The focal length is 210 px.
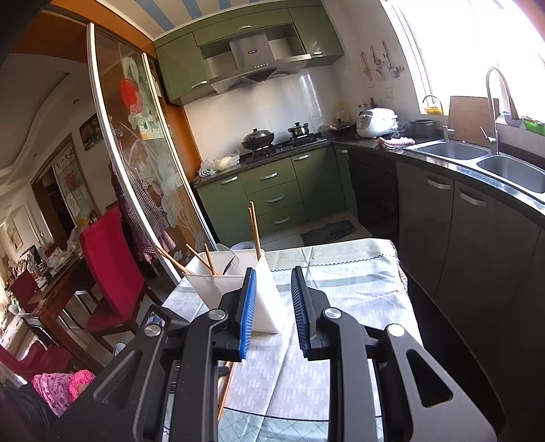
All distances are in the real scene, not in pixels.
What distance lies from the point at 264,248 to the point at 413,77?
6.470ft

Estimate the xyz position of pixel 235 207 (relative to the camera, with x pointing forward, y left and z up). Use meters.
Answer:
(1.876, 0.318, 0.150)

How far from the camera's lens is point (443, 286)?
2.363ft

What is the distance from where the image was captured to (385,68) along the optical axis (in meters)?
1.16

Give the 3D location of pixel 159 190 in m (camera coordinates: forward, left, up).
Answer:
(1.190, 0.703, 0.215)

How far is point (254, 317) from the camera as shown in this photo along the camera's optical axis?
334 mm

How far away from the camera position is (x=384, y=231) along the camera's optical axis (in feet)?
4.21

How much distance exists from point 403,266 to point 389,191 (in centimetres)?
48.2

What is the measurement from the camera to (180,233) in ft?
4.30

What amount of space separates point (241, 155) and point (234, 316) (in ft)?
7.32

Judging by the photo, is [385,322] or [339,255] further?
[339,255]

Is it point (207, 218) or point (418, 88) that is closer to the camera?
point (418, 88)

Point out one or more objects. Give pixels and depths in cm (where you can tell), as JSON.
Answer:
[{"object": "holder", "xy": [220, 279], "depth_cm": 29.7}, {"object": "sink", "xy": [477, 160]}]

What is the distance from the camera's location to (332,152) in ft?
5.64

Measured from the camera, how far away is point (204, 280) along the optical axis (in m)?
0.31

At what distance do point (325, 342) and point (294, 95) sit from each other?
2.40m

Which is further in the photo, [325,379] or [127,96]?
[127,96]

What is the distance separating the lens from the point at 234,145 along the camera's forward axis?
2138mm
